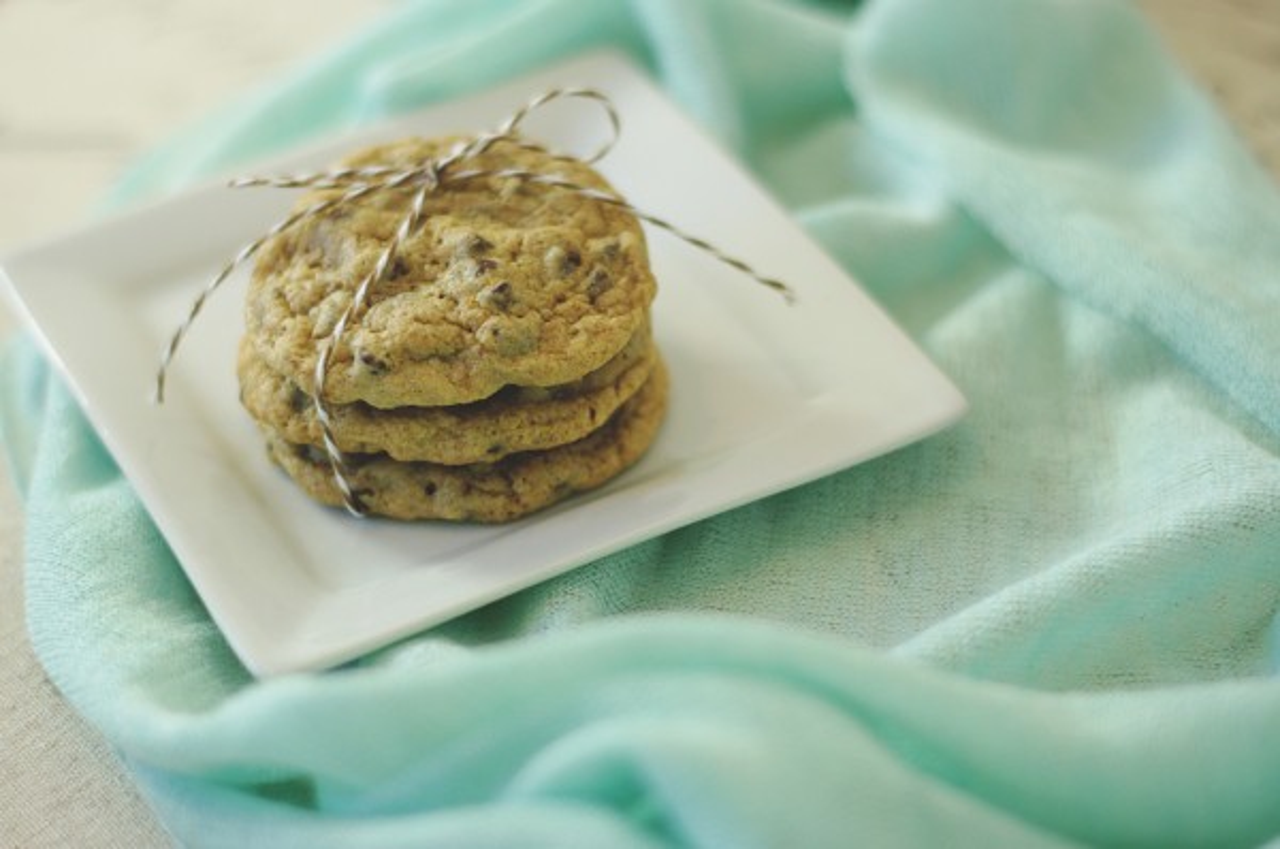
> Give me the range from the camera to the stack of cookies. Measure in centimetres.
44.7cm.
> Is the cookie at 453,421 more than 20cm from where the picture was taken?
Yes.
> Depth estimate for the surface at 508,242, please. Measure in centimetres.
46.6cm.
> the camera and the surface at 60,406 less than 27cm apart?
No.
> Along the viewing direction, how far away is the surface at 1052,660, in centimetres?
44.8cm.
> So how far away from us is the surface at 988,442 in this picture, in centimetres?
49.4cm.
